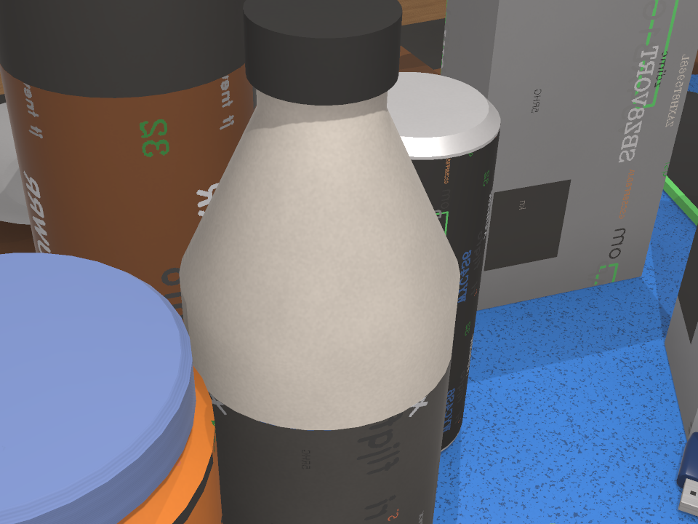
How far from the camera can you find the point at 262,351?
0.19m

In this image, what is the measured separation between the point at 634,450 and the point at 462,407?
0.07 m

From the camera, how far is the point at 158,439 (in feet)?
0.56

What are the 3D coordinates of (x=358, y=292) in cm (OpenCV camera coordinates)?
(0.2, 0.6, 19.0)

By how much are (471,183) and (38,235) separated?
13.4 cm

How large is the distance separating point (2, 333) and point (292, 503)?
7.3 cm

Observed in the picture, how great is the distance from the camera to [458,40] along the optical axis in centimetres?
38.1

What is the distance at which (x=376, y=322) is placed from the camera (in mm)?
192

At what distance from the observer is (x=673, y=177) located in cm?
51.3

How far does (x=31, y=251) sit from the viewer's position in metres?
0.46

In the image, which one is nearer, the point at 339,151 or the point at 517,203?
the point at 339,151

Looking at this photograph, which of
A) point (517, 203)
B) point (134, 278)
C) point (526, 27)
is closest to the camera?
point (134, 278)

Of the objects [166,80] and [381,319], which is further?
[166,80]

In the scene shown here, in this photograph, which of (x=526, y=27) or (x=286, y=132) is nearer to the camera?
(x=286, y=132)

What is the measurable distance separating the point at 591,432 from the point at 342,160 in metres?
0.22

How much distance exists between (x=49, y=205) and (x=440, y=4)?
226.1cm

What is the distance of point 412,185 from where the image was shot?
0.649 feet

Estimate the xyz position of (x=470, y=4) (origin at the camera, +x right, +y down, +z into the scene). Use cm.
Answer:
(4.6, -9.8, 36.5)

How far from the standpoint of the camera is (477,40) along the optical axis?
0.36 metres

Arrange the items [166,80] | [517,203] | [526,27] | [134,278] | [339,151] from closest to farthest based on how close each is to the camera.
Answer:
[339,151] < [134,278] < [166,80] < [526,27] < [517,203]

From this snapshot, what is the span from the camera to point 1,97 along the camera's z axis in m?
0.59

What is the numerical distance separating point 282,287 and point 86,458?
50 millimetres

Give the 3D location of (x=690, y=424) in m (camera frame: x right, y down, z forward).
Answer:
(0.128, 0.061, 0.363)
